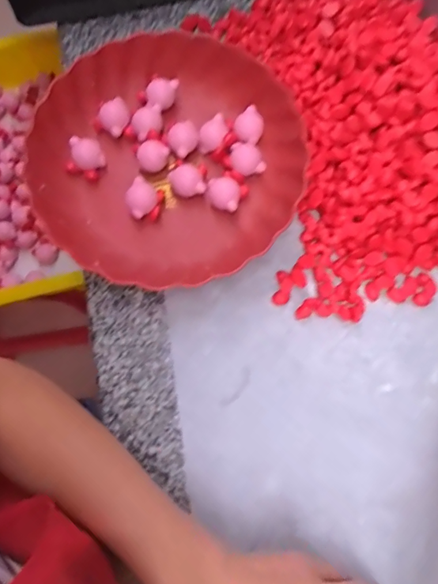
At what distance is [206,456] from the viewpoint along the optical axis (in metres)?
0.363

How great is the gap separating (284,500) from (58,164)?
353 mm

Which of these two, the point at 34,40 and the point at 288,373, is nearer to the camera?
the point at 288,373

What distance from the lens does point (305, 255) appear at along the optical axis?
394 millimetres

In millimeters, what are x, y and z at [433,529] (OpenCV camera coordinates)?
(166, 183, 355)

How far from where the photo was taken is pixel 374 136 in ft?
1.225

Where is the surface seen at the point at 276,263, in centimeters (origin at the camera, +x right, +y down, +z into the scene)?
(5.4, -2.8, 39.6)

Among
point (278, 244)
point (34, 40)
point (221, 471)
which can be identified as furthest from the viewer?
point (34, 40)

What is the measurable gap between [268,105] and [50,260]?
0.398 meters

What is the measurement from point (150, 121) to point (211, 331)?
207mm

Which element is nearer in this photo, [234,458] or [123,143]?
[234,458]

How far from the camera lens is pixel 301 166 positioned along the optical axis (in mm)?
369

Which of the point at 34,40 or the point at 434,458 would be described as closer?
the point at 434,458

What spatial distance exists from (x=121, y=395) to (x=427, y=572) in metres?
0.271

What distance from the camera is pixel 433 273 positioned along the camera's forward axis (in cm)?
40.7

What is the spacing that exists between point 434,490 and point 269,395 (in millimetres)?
147

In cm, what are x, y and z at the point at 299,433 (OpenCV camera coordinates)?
(6.7, 11.6, 36.8)

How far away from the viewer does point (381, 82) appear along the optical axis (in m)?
0.364

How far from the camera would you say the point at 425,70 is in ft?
1.192

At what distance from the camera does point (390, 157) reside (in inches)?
14.56

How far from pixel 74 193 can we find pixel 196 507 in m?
0.293

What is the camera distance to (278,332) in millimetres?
385

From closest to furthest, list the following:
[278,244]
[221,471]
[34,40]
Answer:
[221,471], [278,244], [34,40]
